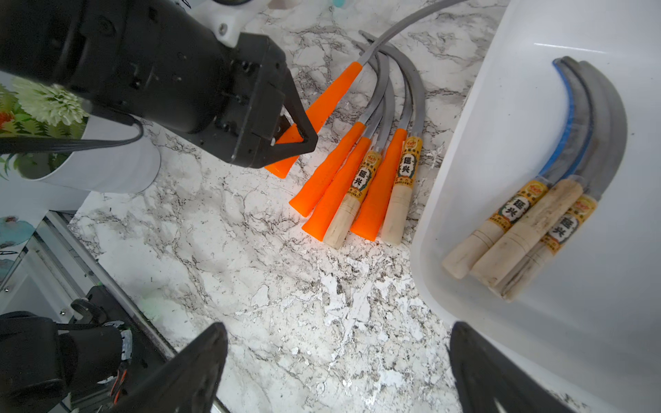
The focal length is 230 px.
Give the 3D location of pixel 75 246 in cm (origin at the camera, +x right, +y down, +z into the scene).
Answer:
(-44.7, 6.8, 40.3)

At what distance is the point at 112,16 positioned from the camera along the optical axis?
0.076 m

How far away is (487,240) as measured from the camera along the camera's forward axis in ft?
0.776

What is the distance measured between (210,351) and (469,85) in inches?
14.82

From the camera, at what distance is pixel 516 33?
286 mm

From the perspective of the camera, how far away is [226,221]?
34.5 cm

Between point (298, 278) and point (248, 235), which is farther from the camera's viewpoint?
point (248, 235)

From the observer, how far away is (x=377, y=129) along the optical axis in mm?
323

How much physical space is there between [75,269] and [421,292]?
0.542 m

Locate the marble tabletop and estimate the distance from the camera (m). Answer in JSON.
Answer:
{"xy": [279, 303], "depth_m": 0.297}

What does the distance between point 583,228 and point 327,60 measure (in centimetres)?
38.5

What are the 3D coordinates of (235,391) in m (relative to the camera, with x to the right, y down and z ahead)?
(-0.118, 0.213, 0.284)

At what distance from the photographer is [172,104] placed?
0.337 feet

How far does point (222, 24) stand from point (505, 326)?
1.074ft

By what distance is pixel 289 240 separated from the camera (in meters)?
0.315

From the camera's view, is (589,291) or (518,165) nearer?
(589,291)

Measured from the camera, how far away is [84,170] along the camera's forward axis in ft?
0.993

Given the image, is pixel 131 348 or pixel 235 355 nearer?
pixel 235 355

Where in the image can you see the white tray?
(472, 143)
